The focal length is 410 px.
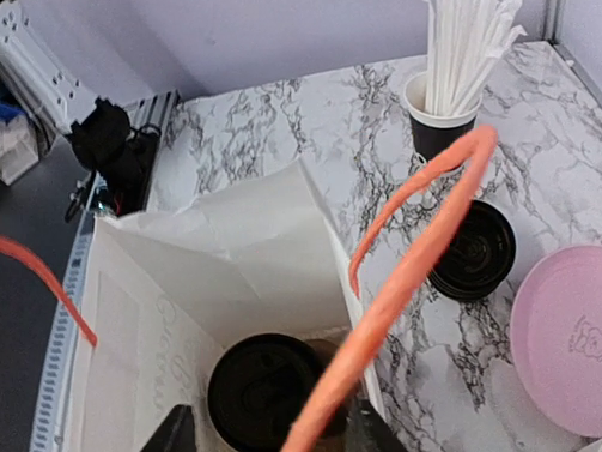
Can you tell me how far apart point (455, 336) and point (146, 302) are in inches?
11.77

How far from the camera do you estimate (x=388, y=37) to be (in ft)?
2.19

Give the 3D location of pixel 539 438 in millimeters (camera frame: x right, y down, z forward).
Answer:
(223, 195, 306)

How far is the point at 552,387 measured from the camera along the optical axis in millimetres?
323

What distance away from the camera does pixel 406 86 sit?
0.44m

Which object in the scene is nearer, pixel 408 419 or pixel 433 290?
pixel 408 419

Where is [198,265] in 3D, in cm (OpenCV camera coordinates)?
(-5.7, 2.2, 22.4)

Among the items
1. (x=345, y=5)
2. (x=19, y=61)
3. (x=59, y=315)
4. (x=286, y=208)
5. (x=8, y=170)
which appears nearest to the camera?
(x=286, y=208)

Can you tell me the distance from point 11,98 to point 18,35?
0.49 m

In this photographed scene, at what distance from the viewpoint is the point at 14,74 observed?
0.63m

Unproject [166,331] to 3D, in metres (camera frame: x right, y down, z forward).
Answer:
(-0.079, 0.063, 0.233)

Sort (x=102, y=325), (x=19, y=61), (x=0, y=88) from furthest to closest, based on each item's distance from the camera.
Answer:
(x=0, y=88) > (x=19, y=61) > (x=102, y=325)

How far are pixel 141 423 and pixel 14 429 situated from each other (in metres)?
0.41

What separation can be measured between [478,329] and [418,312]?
0.07m

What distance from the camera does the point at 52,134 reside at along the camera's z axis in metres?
0.75

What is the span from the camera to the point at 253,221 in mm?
206

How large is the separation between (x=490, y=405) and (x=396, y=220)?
23.2cm

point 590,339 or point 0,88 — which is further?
point 0,88

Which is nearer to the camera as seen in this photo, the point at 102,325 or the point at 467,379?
the point at 102,325

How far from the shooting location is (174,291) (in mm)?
242

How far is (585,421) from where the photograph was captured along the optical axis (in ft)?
0.95

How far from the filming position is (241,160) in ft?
1.92

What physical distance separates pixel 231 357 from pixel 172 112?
0.55m
